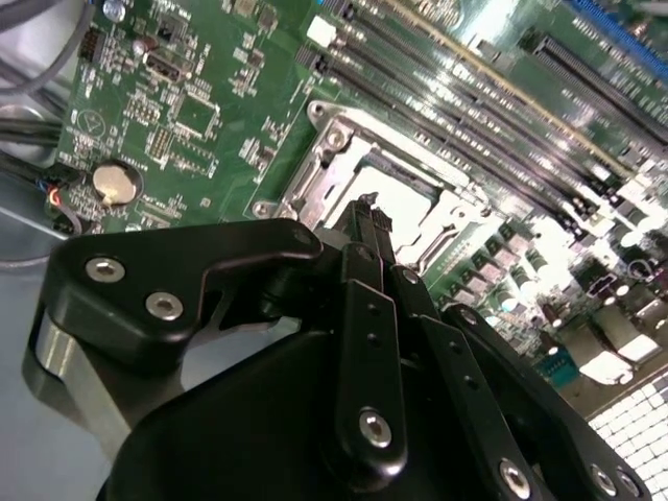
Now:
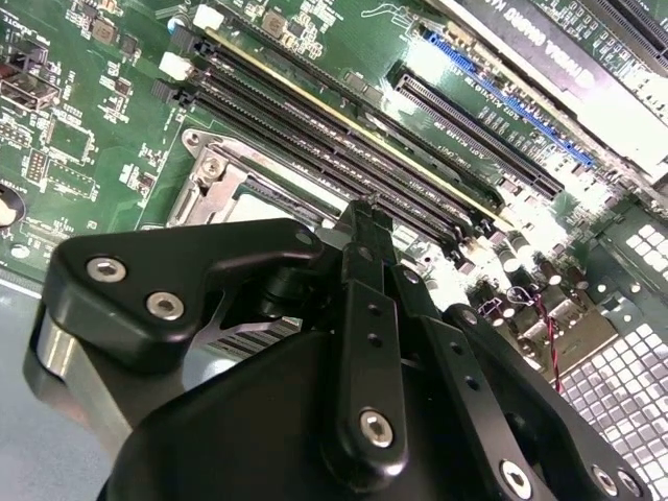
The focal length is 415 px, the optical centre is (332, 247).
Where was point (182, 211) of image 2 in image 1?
[300, 185]
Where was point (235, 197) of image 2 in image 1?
[356, 170]
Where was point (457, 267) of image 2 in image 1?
[578, 240]
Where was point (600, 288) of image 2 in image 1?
out of view
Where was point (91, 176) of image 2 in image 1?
[211, 152]
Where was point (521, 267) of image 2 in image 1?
[635, 243]
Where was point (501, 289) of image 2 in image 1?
[612, 266]
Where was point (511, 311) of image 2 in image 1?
[626, 288]
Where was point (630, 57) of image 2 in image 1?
out of view
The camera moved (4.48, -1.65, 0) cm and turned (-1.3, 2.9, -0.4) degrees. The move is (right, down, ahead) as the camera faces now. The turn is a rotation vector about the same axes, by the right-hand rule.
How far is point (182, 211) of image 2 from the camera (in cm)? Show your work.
Same point in image 1: (300, 185)
Lens distortion: small
Corrected for the turn = (300, 185) rotated by (1.3, -2.9, 0.4) degrees = (279, 175)
Disparity in x = 279 − 182 = 97 px
Pixels from centre = 279 − 332 = -53 px
Depth = (focal length × move right − pixels from centre × move ahead) / disparity = (415 × 4.48 − (-53) × 0) / 97 = (1859.2 − 0) / 97 = 1859.2 / 97 = 19.2 cm
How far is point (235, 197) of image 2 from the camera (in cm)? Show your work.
Same point in image 1: (356, 170)
Lens distortion: small
Corrected for the turn = (356, 170) rotated by (1.3, -2.9, 0.4) degrees = (336, 160)
Disparity in x = 336 − 235 = 101 px
Pixels from centre = 336 − 332 = 4 px
Depth = (focal length × move right − pixels from centre × move ahead) / disparity = (415 × 4.48 − 4 × 0) / 101 = (1859.2 − 0) / 101 = 1859.2 / 101 = 18.4 cm
